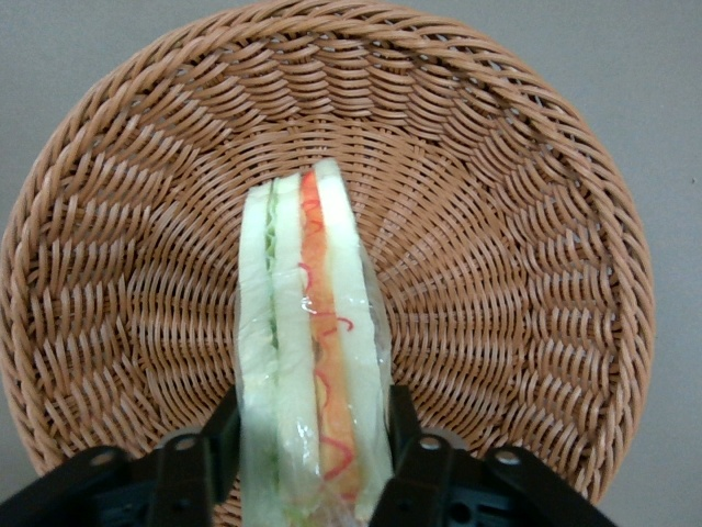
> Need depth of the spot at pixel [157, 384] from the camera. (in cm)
23.7 centimetres
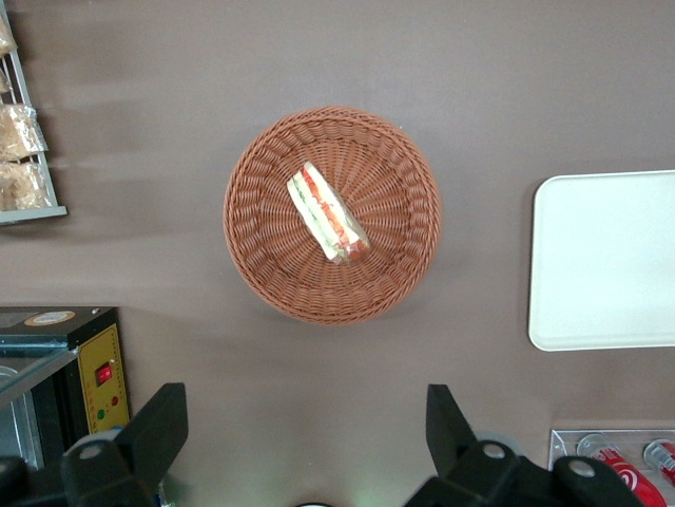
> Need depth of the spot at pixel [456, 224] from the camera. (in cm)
60.4 centimetres
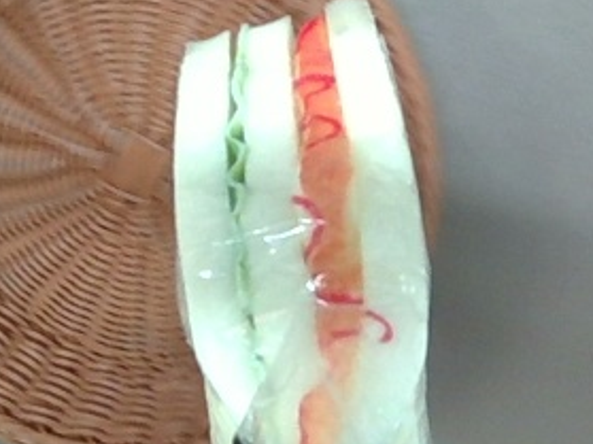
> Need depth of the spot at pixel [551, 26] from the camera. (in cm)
40.0 centimetres
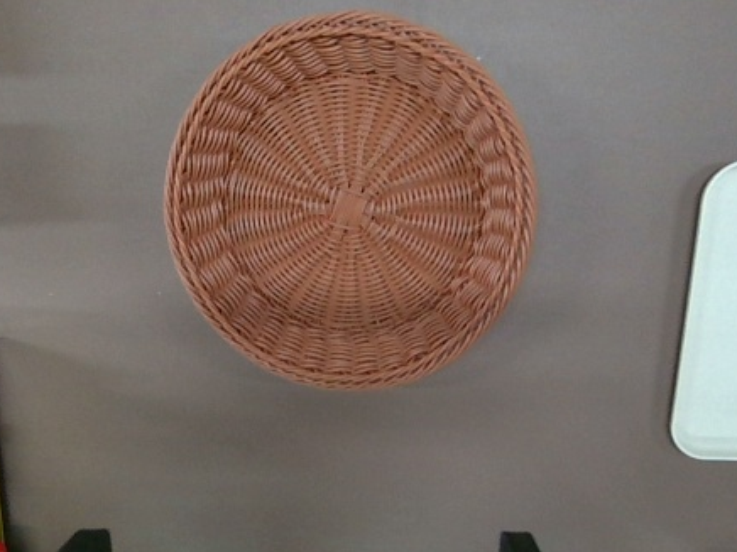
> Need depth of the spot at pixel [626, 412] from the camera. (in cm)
59.5 centimetres
